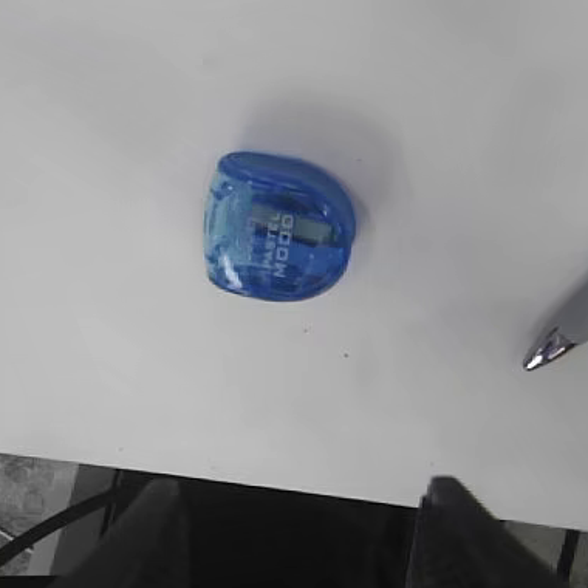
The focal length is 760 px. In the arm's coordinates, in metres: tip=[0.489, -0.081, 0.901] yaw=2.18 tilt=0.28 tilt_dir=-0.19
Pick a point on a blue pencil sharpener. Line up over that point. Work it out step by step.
Blue pencil sharpener: at (279, 215)
Going straight down, the gripper lands at: (370, 206)
Gap right in the image ≈ -0.023 m
Gap up in the image ≈ 0.002 m
Image right, in the arm's axes = (cos(yaw), sin(yaw)) = (cos(2.18), sin(2.18)) = (-0.572, 0.820)
Image up, in the arm's axes = (-sin(yaw), cos(yaw)) = (-0.820, -0.572)
Move = gap right · image right + gap up · image up = -0.023 · (-0.572, 0.820) + 0.002 · (-0.820, -0.572) = (0.012, -0.020) m
Goal = tip + move = (0.489, -0.081) + (0.012, -0.020) = (0.501, -0.101) m
Length of the move = √(0.012² + (-0.020)²) = 0.023 m
Lined up before moving (within 0.02 m)? 0.023 ≥ 0.02, so no
